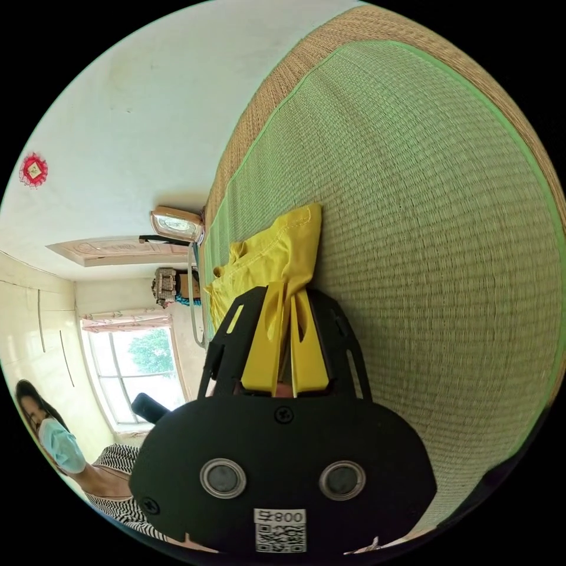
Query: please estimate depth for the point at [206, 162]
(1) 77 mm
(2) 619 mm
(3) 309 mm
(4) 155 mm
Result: (2) 619 mm
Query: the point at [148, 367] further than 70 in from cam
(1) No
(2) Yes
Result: (2) Yes
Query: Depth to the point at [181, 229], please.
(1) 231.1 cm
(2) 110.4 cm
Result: (2) 110.4 cm
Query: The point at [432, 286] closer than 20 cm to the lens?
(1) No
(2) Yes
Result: (2) Yes
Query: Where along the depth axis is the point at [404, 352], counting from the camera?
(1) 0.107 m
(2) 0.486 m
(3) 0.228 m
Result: (1) 0.107 m
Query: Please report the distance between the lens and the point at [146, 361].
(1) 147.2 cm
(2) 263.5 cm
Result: (2) 263.5 cm
